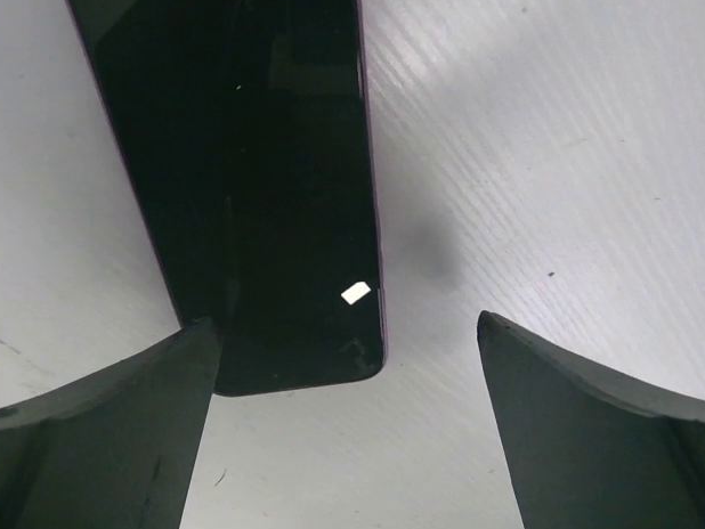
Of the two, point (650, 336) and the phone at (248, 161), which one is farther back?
Point (650, 336).

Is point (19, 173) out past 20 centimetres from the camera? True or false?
False.

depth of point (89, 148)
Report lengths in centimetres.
13.2 centimetres.

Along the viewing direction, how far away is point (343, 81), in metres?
0.121 metres.

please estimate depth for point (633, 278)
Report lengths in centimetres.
16.7 centimetres.

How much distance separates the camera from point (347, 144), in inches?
5.1 inches.

